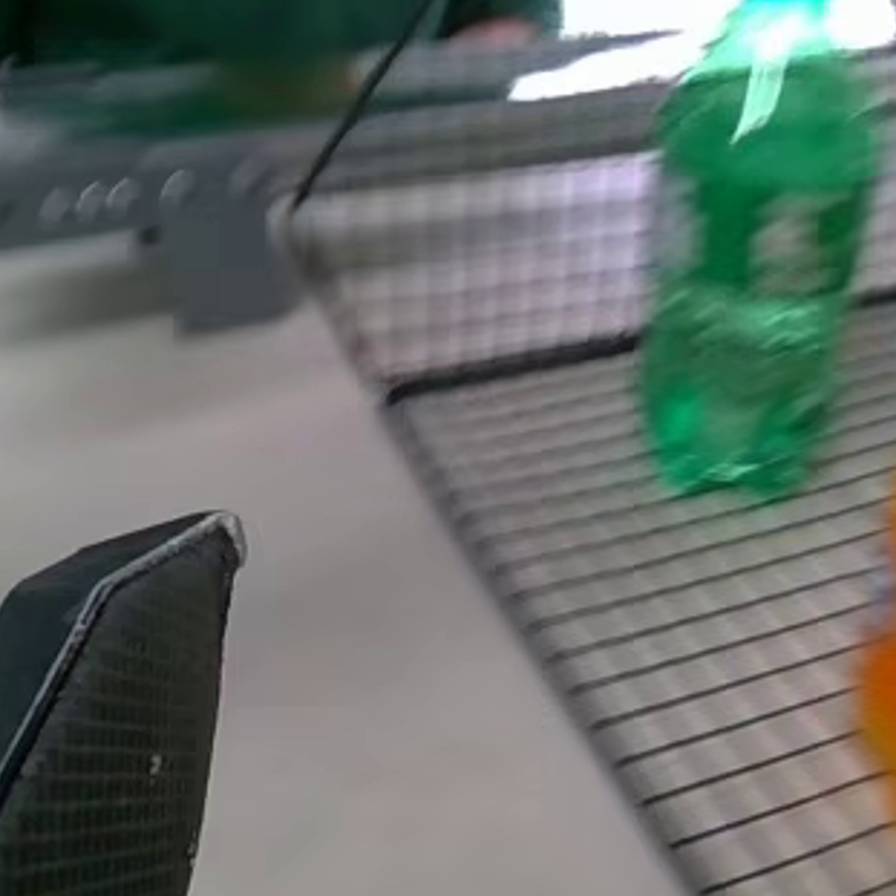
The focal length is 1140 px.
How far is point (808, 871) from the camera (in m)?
0.24
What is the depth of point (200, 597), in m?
0.09
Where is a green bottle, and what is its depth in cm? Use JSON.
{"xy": [767, 131], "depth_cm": 29.4}
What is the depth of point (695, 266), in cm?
31.3
